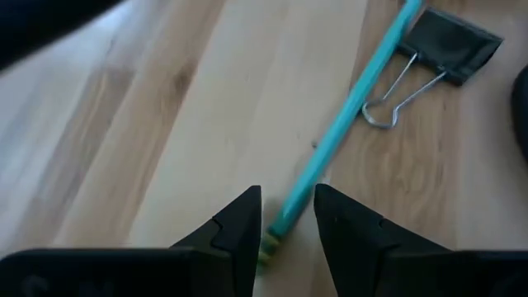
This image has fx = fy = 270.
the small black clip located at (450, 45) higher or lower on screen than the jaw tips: Higher.
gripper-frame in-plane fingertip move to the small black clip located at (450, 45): 0.068 m right / 0.059 m up.
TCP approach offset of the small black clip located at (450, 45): 0.025 m.
